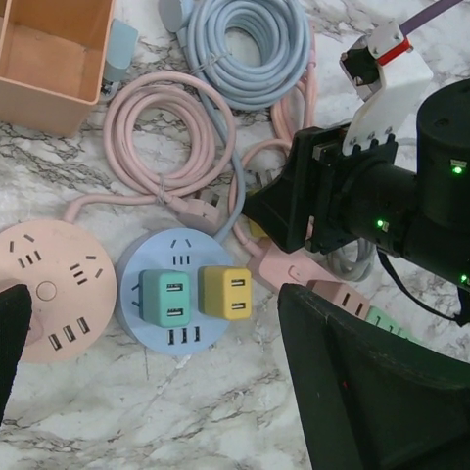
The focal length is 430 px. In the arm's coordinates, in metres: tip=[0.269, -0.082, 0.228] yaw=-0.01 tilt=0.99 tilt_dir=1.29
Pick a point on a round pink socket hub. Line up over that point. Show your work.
Round pink socket hub: pixel (41, 289)
Where the gripper would land: (67, 278)
Offset right in the picture ≈ -0.018 m
Offset up in the picture ≈ -0.007 m
Picture right, in the arm's axes = (cos(yaw), sin(yaw)) = (cos(-0.01), sin(-0.01)) = (1.000, -0.010)
Picture up, in the arm's axes = (-sin(yaw), cos(yaw)) = (0.010, 1.000)
Move = offset right × picture right + offset up × picture up = -0.018 × (1.000, -0.010) + (-0.007) × (0.010, 1.000) = (-0.018, -0.007) m
New position = tip + move = (0.269, -0.082) + (-0.018, -0.007) = (0.251, -0.089) m
Length of the move = √((-0.018)² + (-0.007)²) = 0.019 m
Lined up before moving (within 0.02 m)? 0.019 < 0.02, so yes
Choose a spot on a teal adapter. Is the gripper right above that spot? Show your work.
Teal adapter: pixel (166, 297)
Where the gripper would land: (67, 278)
Offset right in the picture ≈ 0.063 m
Offset up in the picture ≈ -0.012 m
Picture right, in the arm's axes = (cos(yaw), sin(yaw)) = (cos(-0.01), sin(-0.01)) = (1.000, -0.010)
Picture up, in the arm's axes = (-sin(yaw), cos(yaw)) = (0.010, 1.000)
Move = offset right × picture right + offset up × picture up = 0.063 × (1.000, -0.010) + (-0.012) × (0.010, 1.000) = (0.063, -0.013) m
New position = tip + move = (0.269, -0.082) + (0.063, -0.013) = (0.332, -0.095) m
Length of the move = √(0.063² + (-0.013)²) = 0.064 m
Lined up (within 0.02 m)? 0.064 ≥ 0.02, so no
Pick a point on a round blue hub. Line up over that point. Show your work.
Round blue hub: pixel (177, 257)
Where the gripper would land: (67, 278)
Offset right in the picture ≈ 0.091 m
Offset up in the picture ≈ 0.018 m
Picture right, in the arm's axes = (cos(yaw), sin(yaw)) = (cos(-0.01), sin(-0.01)) = (1.000, -0.010)
Picture up, in the arm's axes = (-sin(yaw), cos(yaw)) = (0.010, 1.000)
Move = offset right × picture right + offset up × picture up = 0.091 × (1.000, -0.010) + 0.018 × (0.010, 1.000) = (0.091, 0.017) m
New position = tip + move = (0.269, -0.082) + (0.091, 0.017) = (0.360, -0.065) m
Length of the move = √(0.091² + 0.017²) = 0.093 m
Lined up before moving (within 0.02 m)? 0.093 ≥ 0.02, so no
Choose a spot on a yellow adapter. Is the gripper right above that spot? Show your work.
Yellow adapter: pixel (224, 292)
Where the gripper would land: (67, 278)
Offset right in the picture ≈ 0.110 m
Offset up in the picture ≈ -0.010 m
Picture right, in the arm's axes = (cos(yaw), sin(yaw)) = (cos(-0.01), sin(-0.01)) = (1.000, -0.010)
Picture up, in the arm's axes = (-sin(yaw), cos(yaw)) = (0.010, 1.000)
Move = offset right × picture right + offset up × picture up = 0.110 × (1.000, -0.010) + (-0.010) × (0.010, 1.000) = (0.110, -0.011) m
New position = tip + move = (0.269, -0.082) + (0.110, -0.011) = (0.379, -0.093) m
Length of the move = √(0.110² + (-0.011)²) = 0.111 m
Lined up (within 0.02 m)? 0.111 ≥ 0.02, so no
